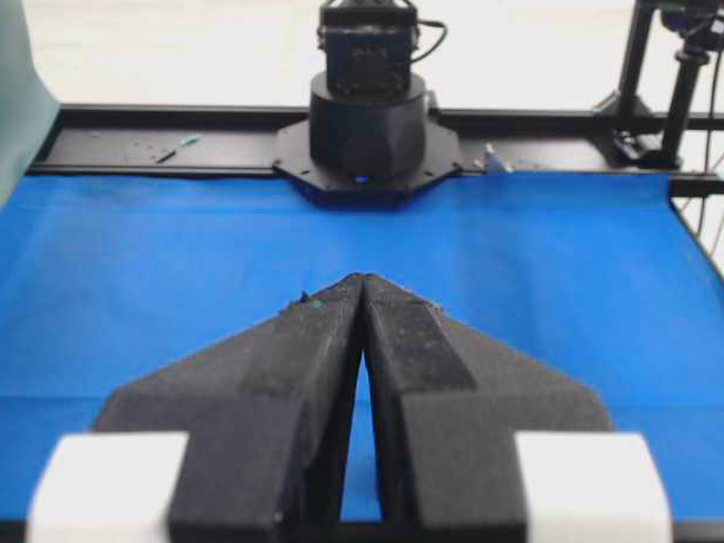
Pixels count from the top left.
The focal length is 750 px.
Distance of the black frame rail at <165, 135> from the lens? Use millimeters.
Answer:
905 millimeters
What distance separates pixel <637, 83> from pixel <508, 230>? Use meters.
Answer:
0.321 meters
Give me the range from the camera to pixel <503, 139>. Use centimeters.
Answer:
90.5 centimeters
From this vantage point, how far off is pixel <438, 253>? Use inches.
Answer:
27.3 inches
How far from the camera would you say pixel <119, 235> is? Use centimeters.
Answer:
70.9 centimeters
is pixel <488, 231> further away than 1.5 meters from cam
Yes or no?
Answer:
no
